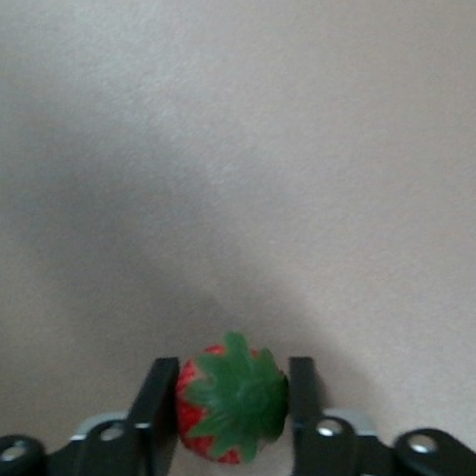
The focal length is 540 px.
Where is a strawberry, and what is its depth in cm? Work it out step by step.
Location: (231, 385)
Edge pixels: (179, 438), (278, 370)
Size in the image = √((278 − 179)² + (438 − 370)²) = 120 px
True size ≈ 3.2 cm
Distance = focal length × true size ÷ size in the image = 540 × 3.2 ÷ 120 = 14.4 cm
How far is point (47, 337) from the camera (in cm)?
17.1
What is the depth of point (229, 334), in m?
0.156
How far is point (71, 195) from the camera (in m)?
0.182
